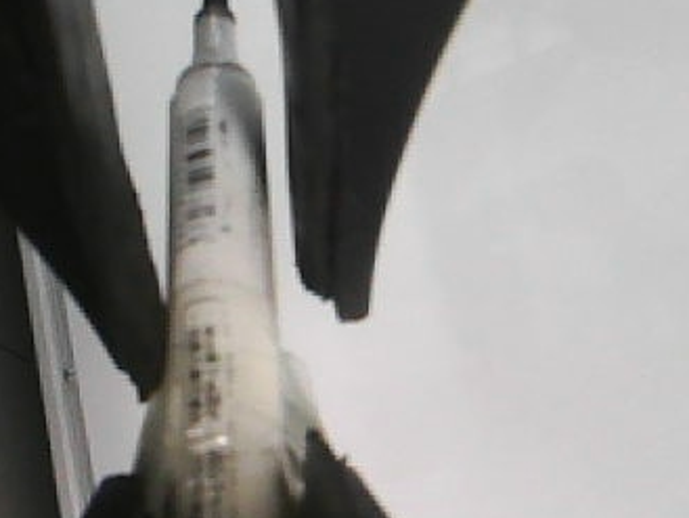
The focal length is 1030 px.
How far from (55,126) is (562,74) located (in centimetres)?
26.5

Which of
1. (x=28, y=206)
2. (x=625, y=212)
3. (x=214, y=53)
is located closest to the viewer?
(x=28, y=206)

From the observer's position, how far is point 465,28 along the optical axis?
367mm

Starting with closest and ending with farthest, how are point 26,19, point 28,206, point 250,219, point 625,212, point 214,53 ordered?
point 26,19
point 28,206
point 250,219
point 214,53
point 625,212

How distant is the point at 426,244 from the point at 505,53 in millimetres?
69

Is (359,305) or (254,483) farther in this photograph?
(359,305)

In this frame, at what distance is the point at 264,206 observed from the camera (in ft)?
0.486

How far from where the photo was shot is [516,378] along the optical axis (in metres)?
0.341

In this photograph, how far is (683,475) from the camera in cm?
31.5

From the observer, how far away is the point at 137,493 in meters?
0.117

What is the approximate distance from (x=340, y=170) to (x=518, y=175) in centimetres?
23.5

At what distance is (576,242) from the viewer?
339 mm

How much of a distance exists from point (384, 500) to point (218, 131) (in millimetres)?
230

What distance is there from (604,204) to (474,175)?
0.044m

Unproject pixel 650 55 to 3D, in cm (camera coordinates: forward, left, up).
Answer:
(33.8, -9.4, 6.3)

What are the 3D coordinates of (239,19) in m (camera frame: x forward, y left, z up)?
(0.411, 0.042, 0.095)

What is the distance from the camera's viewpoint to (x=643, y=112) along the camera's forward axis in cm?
33.6

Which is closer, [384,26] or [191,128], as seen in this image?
[384,26]

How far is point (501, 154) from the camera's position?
354 mm

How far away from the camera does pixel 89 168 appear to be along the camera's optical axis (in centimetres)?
11.5

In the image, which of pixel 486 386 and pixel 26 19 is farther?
pixel 486 386

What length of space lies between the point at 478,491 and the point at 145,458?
0.755ft

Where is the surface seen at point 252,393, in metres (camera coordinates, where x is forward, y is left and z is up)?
(0.126, 0.011, -0.016)
